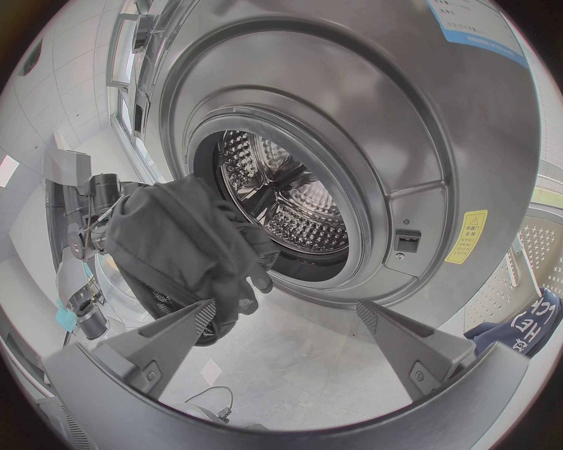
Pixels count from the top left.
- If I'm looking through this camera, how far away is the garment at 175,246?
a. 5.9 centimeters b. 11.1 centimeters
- b
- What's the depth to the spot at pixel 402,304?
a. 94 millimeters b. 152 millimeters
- b
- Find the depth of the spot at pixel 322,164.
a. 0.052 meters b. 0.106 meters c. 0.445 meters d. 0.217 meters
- b
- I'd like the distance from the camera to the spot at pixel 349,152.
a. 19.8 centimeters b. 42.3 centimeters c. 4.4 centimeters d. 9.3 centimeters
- d
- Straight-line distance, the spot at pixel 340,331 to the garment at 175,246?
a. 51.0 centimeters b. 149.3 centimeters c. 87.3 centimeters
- a
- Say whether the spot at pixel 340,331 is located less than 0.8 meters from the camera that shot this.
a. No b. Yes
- b
